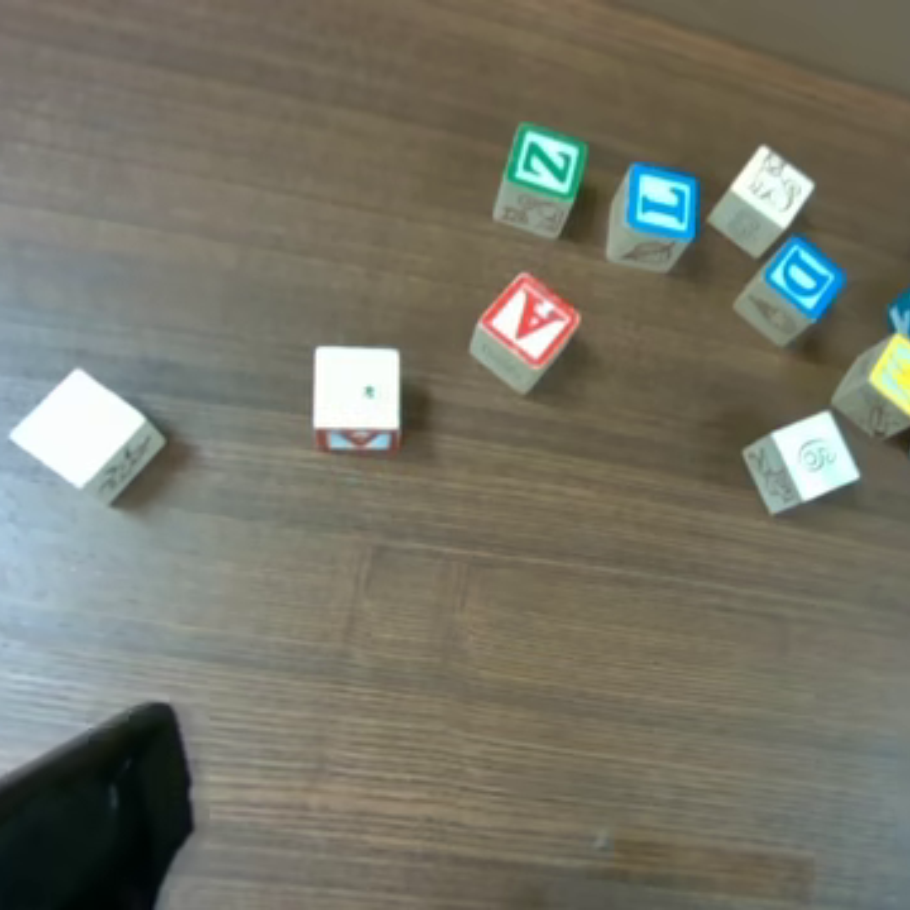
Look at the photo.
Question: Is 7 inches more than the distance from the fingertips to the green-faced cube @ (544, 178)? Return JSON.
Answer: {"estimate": false}

